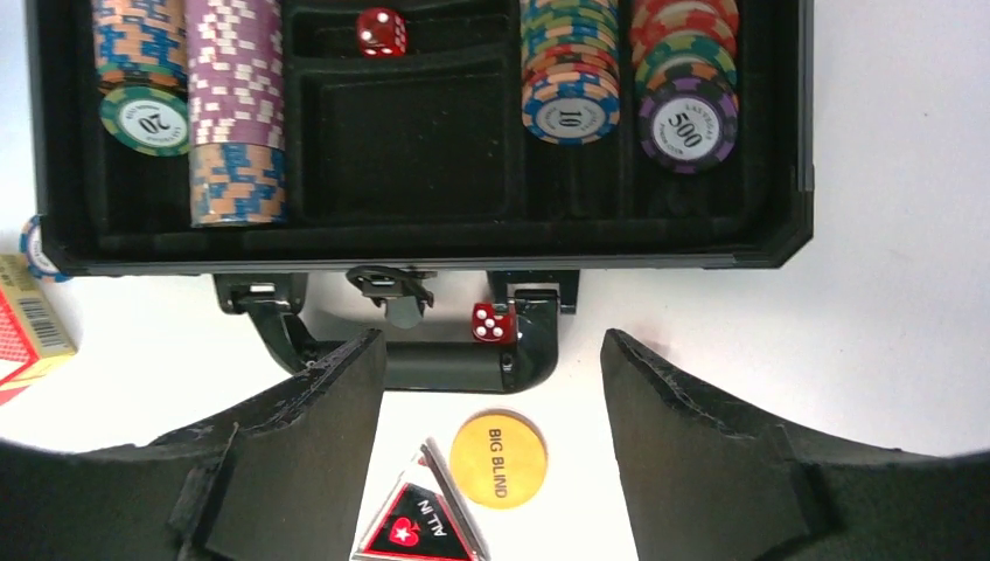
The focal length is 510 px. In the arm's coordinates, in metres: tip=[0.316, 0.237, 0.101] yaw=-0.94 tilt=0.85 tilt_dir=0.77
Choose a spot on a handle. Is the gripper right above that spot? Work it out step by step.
Handle: at (444, 362)
Going straight down, the gripper lands at: (515, 314)
Error right in the image ≈ -0.035 m
Error up in the image ≈ -0.025 m
Image right, in the arm's axes = (cos(yaw), sin(yaw)) = (cos(-0.94), sin(-0.94)) = (0.590, -0.808)
Image up, in the arm's axes = (-sin(yaw), cos(yaw)) = (0.808, 0.590)
Move = error right × image right + error up × image up = -0.035 × (0.590, -0.808) + (-0.025) × (0.808, 0.590) = (-0.041, 0.014) m
Goal = tip + move = (0.316, 0.237) + (-0.041, 0.014) = (0.275, 0.251) m
Distance to move = √((-0.041)² + 0.014²) = 0.043 m
Lined up (within 0.02 m)? 0.043 ≥ 0.02, so no
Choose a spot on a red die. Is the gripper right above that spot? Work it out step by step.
Red die: at (492, 324)
Going straight down, the gripper lands at: (515, 314)
Error right in the image ≈ -0.014 m
Error up in the image ≈ -0.007 m
Image right, in the arm's axes = (cos(yaw), sin(yaw)) = (cos(-0.94), sin(-0.94)) = (0.590, -0.808)
Image up, in the arm's axes = (-sin(yaw), cos(yaw)) = (0.808, 0.590)
Move = error right × image right + error up × image up = -0.014 × (0.590, -0.808) + (-0.007) × (0.808, 0.590) = (-0.014, 0.007) m
Goal = tip + move = (0.316, 0.237) + (-0.014, 0.007) = (0.302, 0.244) m
Distance to move = √((-0.014)² + 0.007²) = 0.016 m
Lined up (within 0.02 m)? 0.016 < 0.02, so yes
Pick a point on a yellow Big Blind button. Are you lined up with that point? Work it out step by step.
Yellow Big Blind button: at (497, 459)
Going straight down, the gripper lands at: (515, 314)
Error right in the image ≈ -0.013 m
Error up in the image ≈ -0.076 m
Image right, in the arm's axes = (cos(yaw), sin(yaw)) = (cos(-0.94), sin(-0.94)) = (0.590, -0.808)
Image up, in the arm's axes = (-sin(yaw), cos(yaw)) = (0.808, 0.590)
Move = error right × image right + error up × image up = -0.013 × (0.590, -0.808) + (-0.076) × (0.808, 0.590) = (-0.069, -0.034) m
Goal = tip + move = (0.316, 0.237) + (-0.069, -0.034) = (0.247, 0.203) m
Distance to move = √((-0.069)² + (-0.034)²) = 0.077 m
Lined up (within 0.02 m)? 0.077 ≥ 0.02, so no
